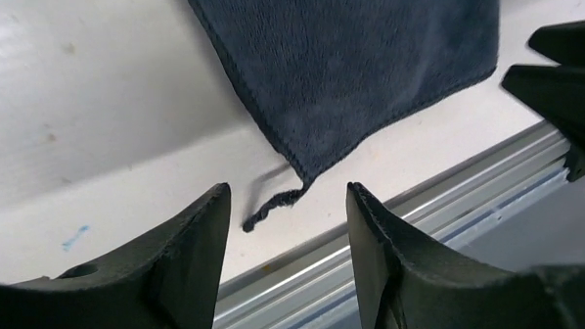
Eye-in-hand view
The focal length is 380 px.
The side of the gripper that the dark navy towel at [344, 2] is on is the right.
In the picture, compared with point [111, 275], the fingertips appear higher.
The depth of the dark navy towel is 159 mm.
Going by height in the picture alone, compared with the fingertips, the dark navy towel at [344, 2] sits higher.
